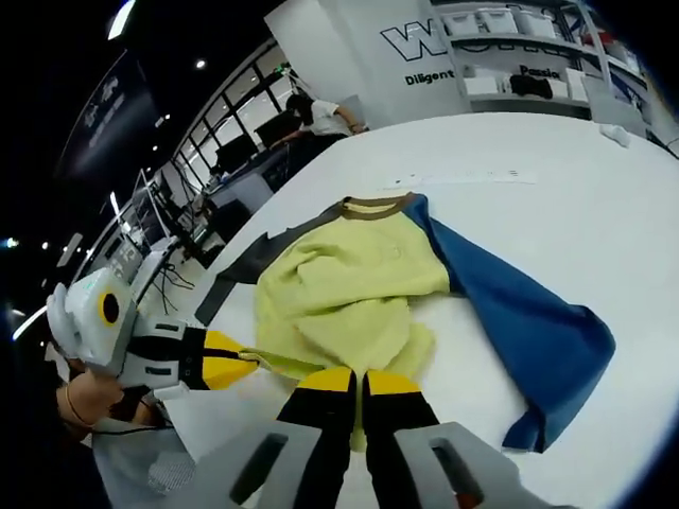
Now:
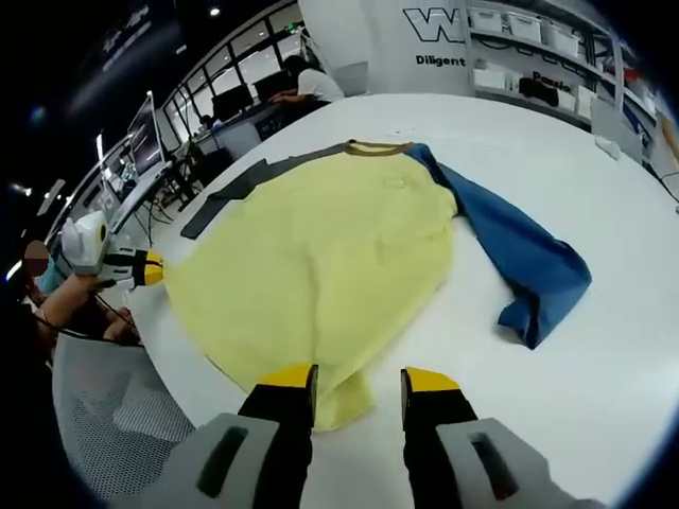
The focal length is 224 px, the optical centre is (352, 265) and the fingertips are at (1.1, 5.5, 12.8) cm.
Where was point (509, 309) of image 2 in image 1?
[514, 425]
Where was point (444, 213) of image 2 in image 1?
[442, 294]
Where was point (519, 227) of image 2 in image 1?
[525, 303]
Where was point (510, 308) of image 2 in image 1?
[515, 423]
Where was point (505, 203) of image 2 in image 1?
[507, 268]
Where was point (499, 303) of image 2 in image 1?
[505, 415]
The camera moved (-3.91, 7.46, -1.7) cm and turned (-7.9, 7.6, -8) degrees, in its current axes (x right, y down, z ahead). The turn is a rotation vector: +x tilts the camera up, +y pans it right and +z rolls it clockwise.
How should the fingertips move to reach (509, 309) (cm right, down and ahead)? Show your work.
Same point in image 1: (514, 425)
Lens distortion: too large to triangulate
Estimated depth ≈ 14.1 cm
Right of the camera ≈ 12.3 cm
Down from the camera ≈ 3.4 cm
From the fingertips = (right, down, depth) - fingertips = (12.3, 3.4, 14.1) - (1.1, 5.5, 12.8) = (11.2, -2.1, 1.3) cm
Between the fingers? no
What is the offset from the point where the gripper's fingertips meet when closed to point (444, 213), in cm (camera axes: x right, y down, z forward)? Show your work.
Same point in image 1: (442, 294)
Lens distortion: too large to triangulate
Estimated depth ≈ 22.2 cm
Right of the camera ≈ 9.9 cm
Down from the camera ≈ -5.6 cm
From the fingertips = (right, down, depth) - fingertips = (9.9, -5.6, 22.2) - (1.1, 5.5, 12.8) = (8.8, -11.1, 9.4) cm
Between the fingers? no
